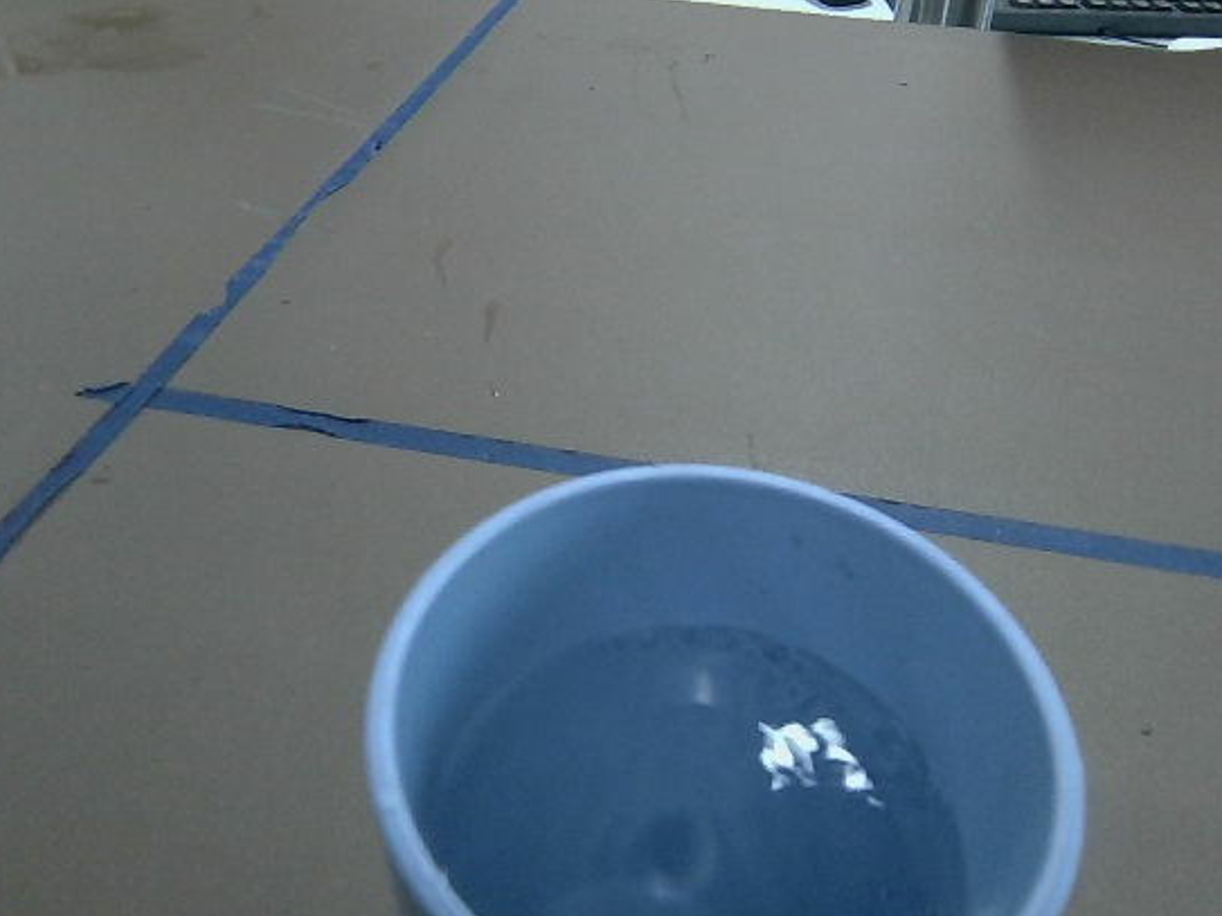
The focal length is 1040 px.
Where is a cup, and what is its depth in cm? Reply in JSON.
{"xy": [712, 743], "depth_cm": 17.7}
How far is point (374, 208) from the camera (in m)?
0.412
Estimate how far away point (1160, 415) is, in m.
0.330
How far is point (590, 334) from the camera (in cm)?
35.3
